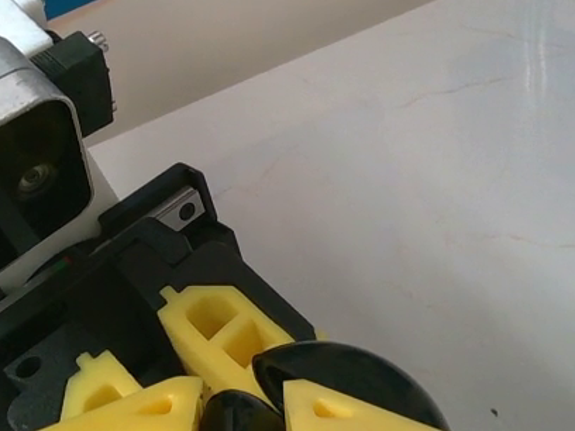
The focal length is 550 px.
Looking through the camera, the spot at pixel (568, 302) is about 30.1 cm away.
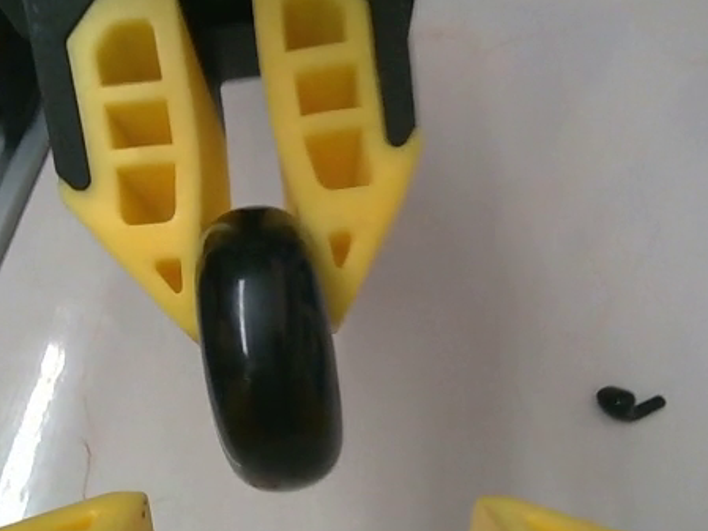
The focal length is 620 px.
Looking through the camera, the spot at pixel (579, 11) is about 47.7 cm away.
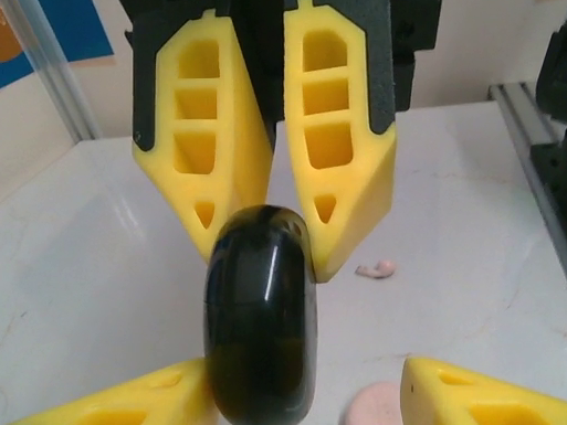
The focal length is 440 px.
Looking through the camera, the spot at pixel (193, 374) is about 8.2 cm away.
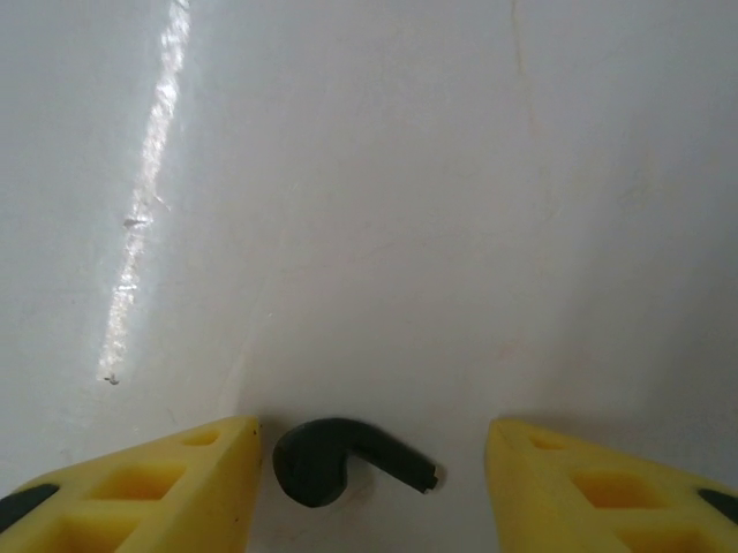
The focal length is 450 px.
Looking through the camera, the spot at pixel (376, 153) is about 8.6 cm away.
